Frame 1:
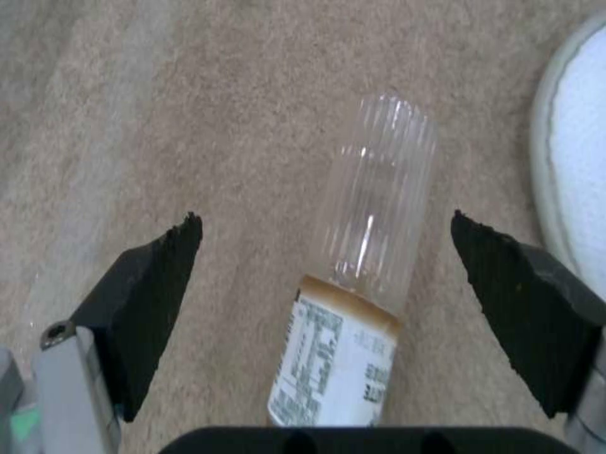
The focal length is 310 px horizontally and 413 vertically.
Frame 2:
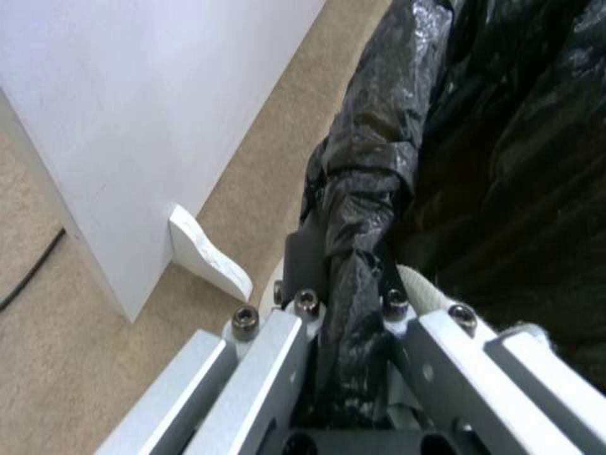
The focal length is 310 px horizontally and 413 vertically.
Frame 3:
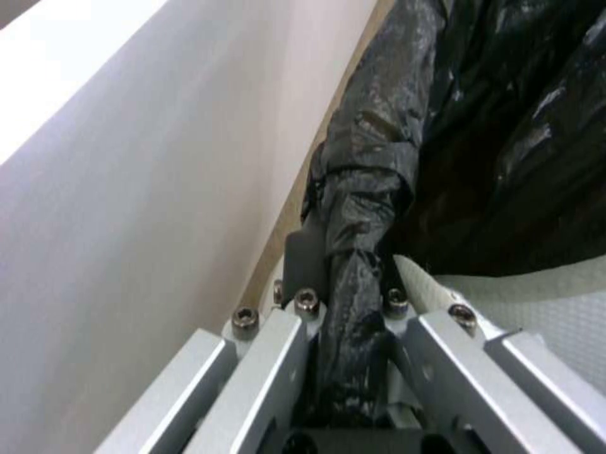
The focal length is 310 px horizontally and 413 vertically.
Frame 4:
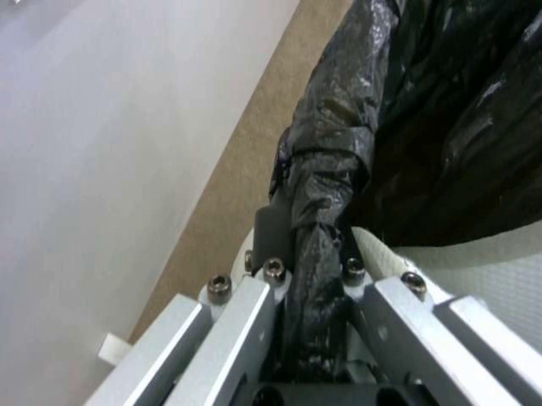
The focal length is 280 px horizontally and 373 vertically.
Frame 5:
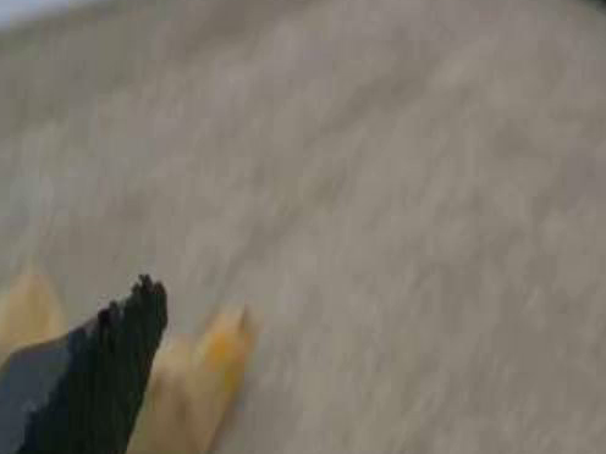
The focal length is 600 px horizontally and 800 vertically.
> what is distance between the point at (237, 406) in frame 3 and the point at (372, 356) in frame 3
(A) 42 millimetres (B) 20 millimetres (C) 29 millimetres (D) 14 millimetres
(A)
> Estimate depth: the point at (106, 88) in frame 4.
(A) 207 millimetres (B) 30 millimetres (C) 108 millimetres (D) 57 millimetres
(A)
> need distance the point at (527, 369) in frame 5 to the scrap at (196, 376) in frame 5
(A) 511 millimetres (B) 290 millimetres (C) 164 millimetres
(B)
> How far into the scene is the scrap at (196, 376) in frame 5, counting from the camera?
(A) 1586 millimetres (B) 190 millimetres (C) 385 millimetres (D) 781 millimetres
(C)
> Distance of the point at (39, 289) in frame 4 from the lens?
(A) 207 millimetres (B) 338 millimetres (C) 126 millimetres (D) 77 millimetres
(A)
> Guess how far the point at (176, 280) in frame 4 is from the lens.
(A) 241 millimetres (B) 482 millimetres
(B)
